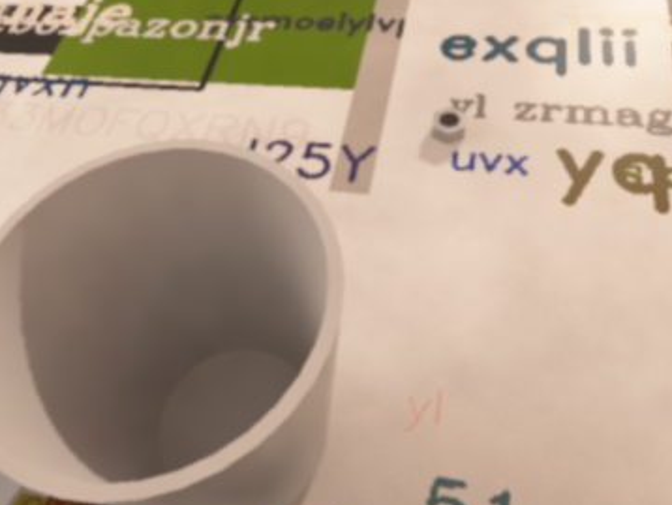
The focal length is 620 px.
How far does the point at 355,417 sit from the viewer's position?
0.20 metres

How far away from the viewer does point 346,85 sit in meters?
0.28

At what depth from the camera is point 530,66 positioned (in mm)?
275

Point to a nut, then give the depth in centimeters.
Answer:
[449,119], 25.9 centimeters

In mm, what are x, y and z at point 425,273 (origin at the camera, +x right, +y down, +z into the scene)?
(31, 8, 223)

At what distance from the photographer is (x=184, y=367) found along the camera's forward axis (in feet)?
0.67

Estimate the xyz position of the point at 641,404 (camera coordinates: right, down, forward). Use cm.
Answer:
(9.1, 4.6, 19.2)

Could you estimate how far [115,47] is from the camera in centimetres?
31.2

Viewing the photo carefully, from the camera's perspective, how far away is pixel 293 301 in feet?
0.56

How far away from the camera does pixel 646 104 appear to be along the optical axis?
0.26 metres

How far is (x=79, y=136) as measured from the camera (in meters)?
0.28

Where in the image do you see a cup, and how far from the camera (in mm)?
(154, 335), 186 mm
